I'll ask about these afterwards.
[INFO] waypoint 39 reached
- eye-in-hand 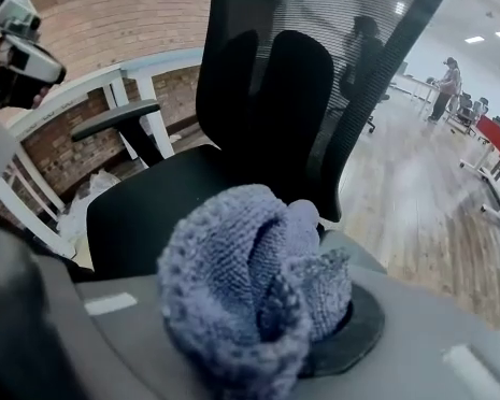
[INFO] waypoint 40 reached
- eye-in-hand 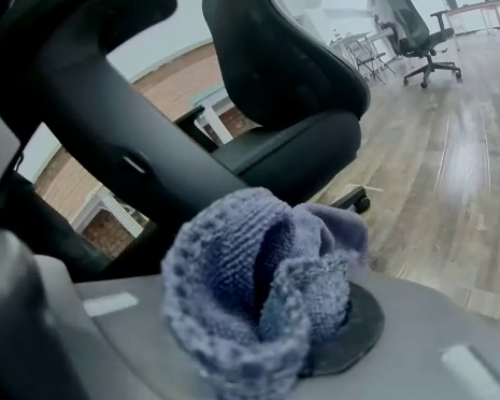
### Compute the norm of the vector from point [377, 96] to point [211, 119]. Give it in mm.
That's roughly 1854 mm.

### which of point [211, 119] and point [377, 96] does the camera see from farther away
It would be point [377, 96].

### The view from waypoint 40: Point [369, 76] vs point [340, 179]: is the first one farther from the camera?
yes

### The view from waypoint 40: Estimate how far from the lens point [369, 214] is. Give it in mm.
511 mm, roughly.

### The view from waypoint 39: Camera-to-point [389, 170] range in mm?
Around 1076 mm.

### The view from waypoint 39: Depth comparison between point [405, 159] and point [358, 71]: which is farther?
That's point [405, 159].

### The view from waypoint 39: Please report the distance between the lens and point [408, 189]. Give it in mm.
About 927 mm from the camera.

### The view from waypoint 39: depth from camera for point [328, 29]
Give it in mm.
Roughly 139 mm from the viewpoint.

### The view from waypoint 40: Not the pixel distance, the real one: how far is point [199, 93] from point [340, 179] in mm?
Roughly 1538 mm in a straight line.

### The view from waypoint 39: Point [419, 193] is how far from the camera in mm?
Roughly 887 mm from the viewpoint.

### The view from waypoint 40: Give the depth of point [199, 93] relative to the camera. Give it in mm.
Somewhere near 1426 mm.

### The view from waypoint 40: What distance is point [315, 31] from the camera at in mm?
Maybe 1410 mm.

